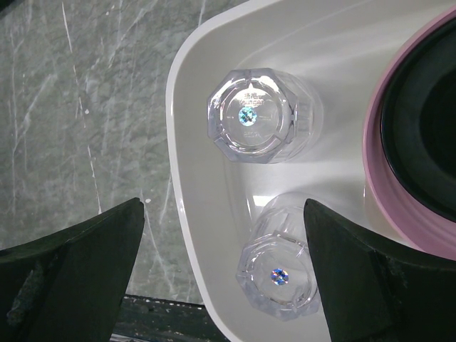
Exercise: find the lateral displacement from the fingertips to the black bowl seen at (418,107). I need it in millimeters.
Right by 136 millimeters.

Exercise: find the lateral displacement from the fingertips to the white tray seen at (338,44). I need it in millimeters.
Right by 92 millimeters.

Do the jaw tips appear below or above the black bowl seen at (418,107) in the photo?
Below.

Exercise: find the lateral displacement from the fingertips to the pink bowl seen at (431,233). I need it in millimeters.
Right by 154 millimeters.

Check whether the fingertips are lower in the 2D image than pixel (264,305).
No.

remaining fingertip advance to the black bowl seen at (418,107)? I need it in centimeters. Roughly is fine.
~8 centimeters.

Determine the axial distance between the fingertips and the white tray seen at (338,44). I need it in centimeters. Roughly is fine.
~15 centimeters.

